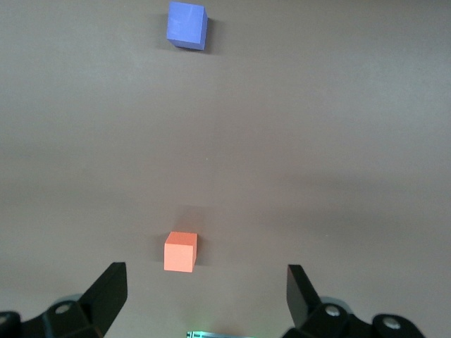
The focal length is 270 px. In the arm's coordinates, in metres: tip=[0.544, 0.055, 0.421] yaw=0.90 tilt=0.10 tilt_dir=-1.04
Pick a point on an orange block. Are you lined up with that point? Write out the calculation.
Orange block: pixel (180, 246)
Spot straight below the gripper: (227, 156)
Error right in the picture ~ -0.098 m
Error up in the picture ~ -0.181 m
Picture right, in the arm's axes = (cos(yaw), sin(yaw)) = (cos(0.90), sin(0.90)) = (0.622, 0.783)
Picture up, in the arm's axes = (-sin(yaw), cos(yaw)) = (-0.783, 0.622)
Move = error right * picture right + error up * picture up = -0.098 * (0.622, 0.783) + (-0.181) * (-0.783, 0.622) = (0.081, -0.189) m
Target = tip + move = (0.544, 0.055) + (0.081, -0.189) = (0.625, -0.134) m
Distance to move = sqrt(0.081**2 + (-0.189)**2) = 0.206 m
Lined up (within 0.02 m)? 0.206 >= 0.02, so no
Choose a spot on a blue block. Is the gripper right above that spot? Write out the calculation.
Blue block: pixel (187, 17)
Spot straight below the gripper: (227, 156)
Error right in the picture ~ -0.066 m
Error up in the picture ~ 0.250 m
Picture right, in the arm's axes = (cos(yaw), sin(yaw)) = (cos(0.90), sin(0.90)) = (0.622, 0.783)
Picture up, in the arm's axes = (-sin(yaw), cos(yaw)) = (-0.783, 0.622)
Move = error right * picture right + error up * picture up = -0.066 * (0.622, 0.783) + 0.250 * (-0.783, 0.622) = (-0.237, 0.104) m
Target = tip + move = (0.544, 0.055) + (-0.237, 0.104) = (0.307, 0.159) m
Distance to move = sqrt((-0.237)**2 + 0.104**2) = 0.259 m
Lined up (within 0.02 m)? 0.259 >= 0.02, so no
